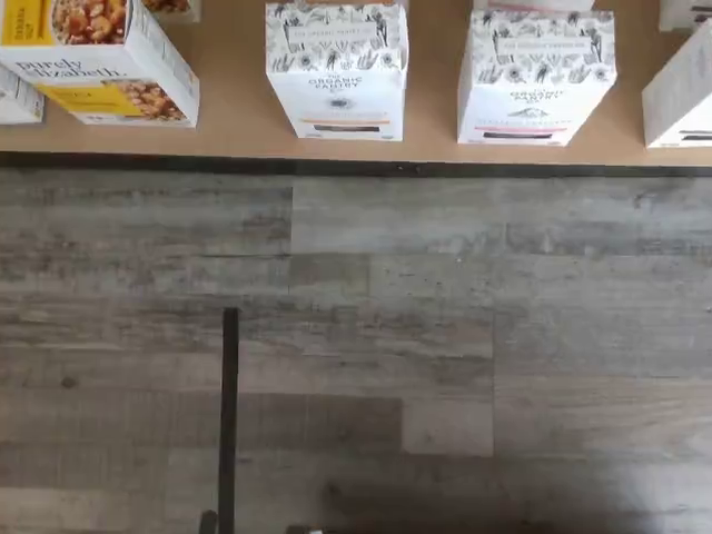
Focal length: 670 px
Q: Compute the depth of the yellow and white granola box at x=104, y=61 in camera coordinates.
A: About 24 inches.
